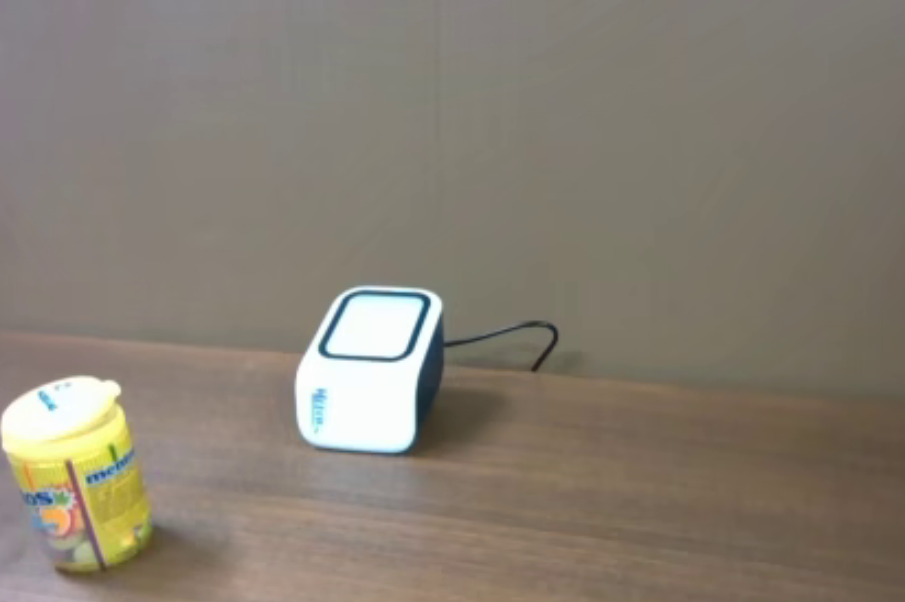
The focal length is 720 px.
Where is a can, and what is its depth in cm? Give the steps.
Pixel: (66, 436)
Endpoints: (52, 384), (100, 569)
Size in pixels = √((100 - 52)² + (569 - 384)²) = 191 px
Physical size ≈ 10.5 cm
Depth = focal length × physical size / size in pixels = 720 × 10.5 / 191 = 39.6 cm
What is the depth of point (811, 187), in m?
0.56
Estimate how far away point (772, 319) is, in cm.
60.8
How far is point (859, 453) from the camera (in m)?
0.53
